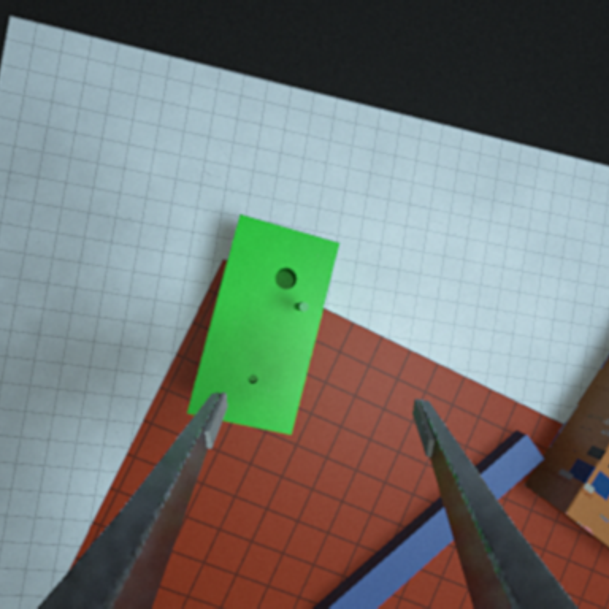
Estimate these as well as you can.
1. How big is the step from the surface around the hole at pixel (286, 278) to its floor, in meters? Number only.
0.028
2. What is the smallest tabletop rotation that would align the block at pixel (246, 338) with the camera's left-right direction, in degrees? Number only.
76
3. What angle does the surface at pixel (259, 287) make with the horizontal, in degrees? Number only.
0
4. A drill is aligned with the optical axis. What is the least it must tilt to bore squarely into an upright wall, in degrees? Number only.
83
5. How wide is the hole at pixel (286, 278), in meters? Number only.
0.014
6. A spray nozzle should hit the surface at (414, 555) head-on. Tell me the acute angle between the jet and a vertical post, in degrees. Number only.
0
